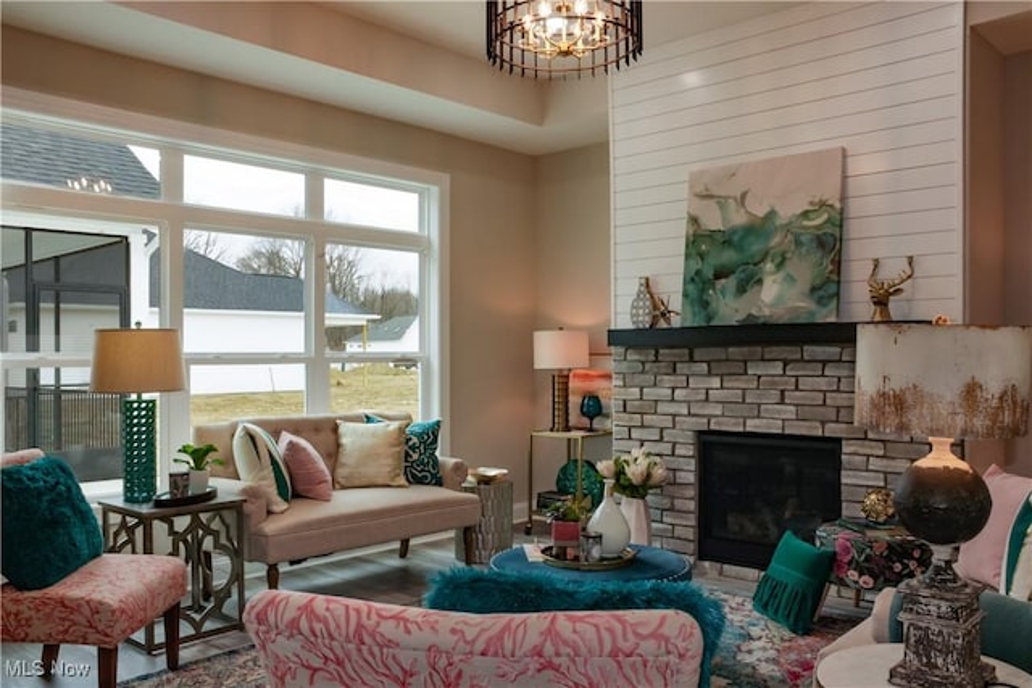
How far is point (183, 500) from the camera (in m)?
3.67
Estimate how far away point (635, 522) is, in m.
4.75
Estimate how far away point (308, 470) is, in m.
4.34
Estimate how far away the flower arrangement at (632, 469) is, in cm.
471.9
